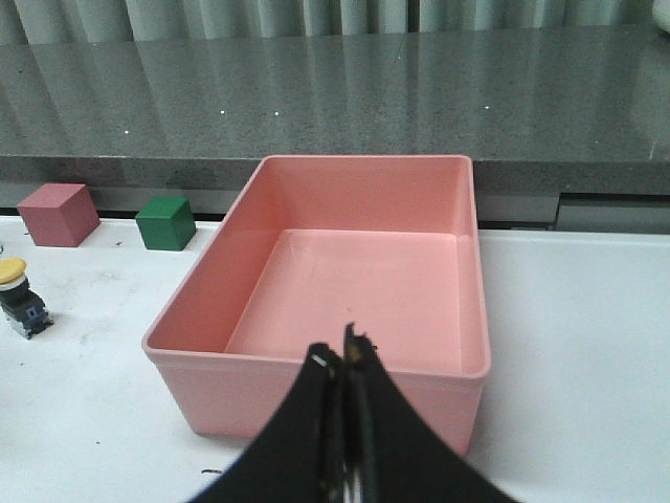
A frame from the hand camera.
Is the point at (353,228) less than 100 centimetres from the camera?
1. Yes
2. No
1. Yes
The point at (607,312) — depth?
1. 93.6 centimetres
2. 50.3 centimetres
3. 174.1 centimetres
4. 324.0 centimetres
2. 50.3 centimetres
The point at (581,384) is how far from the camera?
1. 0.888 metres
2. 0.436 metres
2. 0.436 metres
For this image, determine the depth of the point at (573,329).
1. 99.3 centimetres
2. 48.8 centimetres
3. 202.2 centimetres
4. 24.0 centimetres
2. 48.8 centimetres
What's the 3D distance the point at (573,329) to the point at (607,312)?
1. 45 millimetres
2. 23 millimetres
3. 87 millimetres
1. 45 millimetres
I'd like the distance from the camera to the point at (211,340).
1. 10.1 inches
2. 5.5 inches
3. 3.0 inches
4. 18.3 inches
4. 18.3 inches
